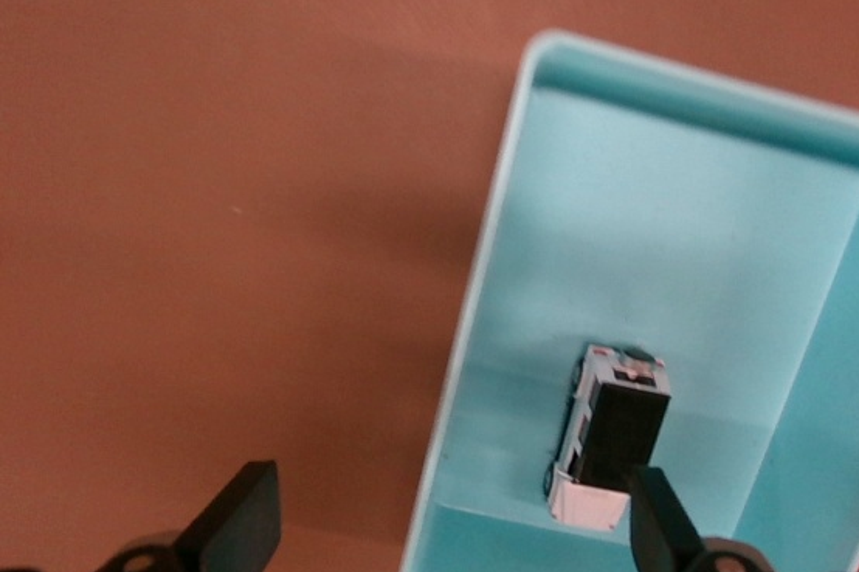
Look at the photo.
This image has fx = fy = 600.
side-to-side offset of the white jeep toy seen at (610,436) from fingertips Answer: Right 77 mm
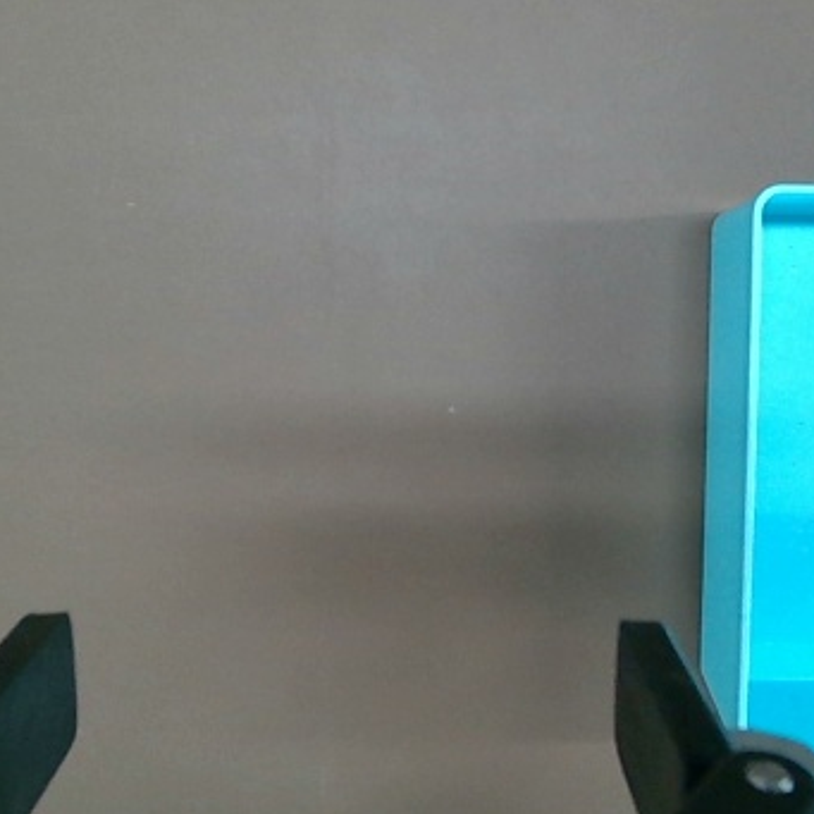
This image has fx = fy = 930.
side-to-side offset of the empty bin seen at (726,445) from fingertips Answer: Right 192 mm
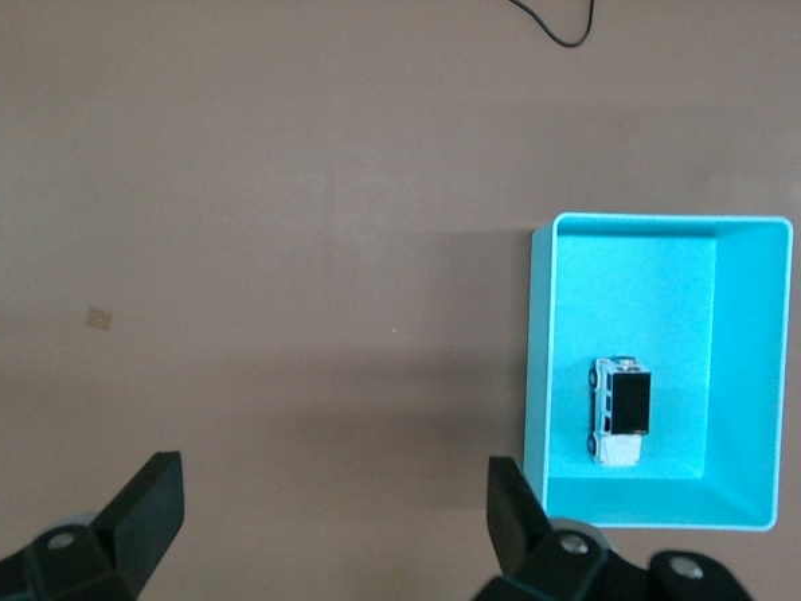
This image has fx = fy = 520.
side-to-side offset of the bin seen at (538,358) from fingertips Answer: Right 194 mm
